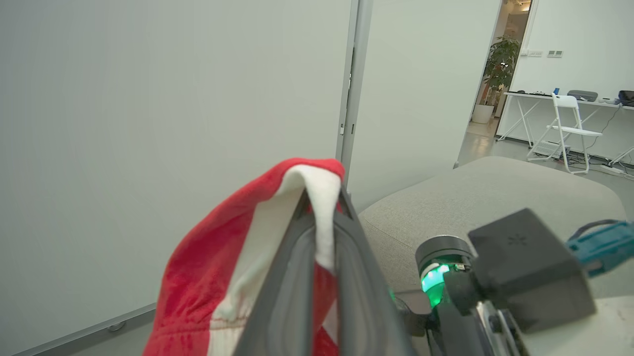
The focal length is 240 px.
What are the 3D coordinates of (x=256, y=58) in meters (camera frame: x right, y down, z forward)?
(-0.139, -0.255, 0.545)

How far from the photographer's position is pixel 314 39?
61.9 centimetres

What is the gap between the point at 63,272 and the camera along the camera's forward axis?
1.473ft

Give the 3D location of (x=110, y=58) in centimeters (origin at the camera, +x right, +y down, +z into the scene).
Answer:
(-34.9, -18.9, 39.0)

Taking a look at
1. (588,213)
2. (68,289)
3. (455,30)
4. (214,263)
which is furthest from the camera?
(455,30)

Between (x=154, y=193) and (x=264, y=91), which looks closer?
(x=154, y=193)

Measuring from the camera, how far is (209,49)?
47.9 centimetres

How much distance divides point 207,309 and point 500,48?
503.6 cm

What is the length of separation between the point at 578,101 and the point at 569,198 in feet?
10.01

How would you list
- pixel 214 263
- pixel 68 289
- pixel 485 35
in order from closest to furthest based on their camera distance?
pixel 214 263 < pixel 68 289 < pixel 485 35

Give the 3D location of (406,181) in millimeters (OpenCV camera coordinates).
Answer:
(433, 54, 1175)

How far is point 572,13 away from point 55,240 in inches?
185.22

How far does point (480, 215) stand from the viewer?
0.56 m

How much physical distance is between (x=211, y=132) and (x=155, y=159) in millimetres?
125

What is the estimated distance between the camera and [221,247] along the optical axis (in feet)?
0.36

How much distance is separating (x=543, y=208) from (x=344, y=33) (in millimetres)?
702

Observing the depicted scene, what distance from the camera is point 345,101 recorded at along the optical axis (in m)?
0.78

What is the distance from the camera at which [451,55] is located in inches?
41.29

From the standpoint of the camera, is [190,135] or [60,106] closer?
[60,106]

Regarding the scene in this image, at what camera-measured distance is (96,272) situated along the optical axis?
48.7 cm

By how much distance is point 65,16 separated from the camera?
33.6 cm

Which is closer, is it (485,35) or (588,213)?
(588,213)

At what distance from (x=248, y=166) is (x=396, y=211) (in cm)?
39.1
